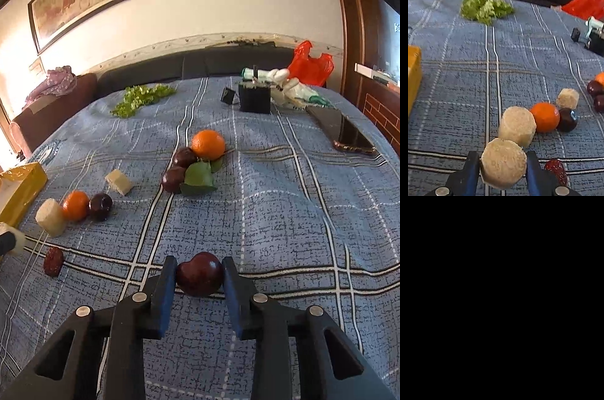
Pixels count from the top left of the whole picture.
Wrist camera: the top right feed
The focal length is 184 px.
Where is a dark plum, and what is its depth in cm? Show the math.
Pixel: (567, 119)
Endpoints: (566, 132), (569, 108)
Apparent size = √((569 - 566)² + (132 - 108)²) = 24 px
Physical size ≈ 2.9 cm
Distance = focal length × physical size / apparent size = 184 × 2.9 / 24 = 22.2 cm
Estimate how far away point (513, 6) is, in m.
0.52
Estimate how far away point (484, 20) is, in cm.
39.1
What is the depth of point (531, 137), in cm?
17.3
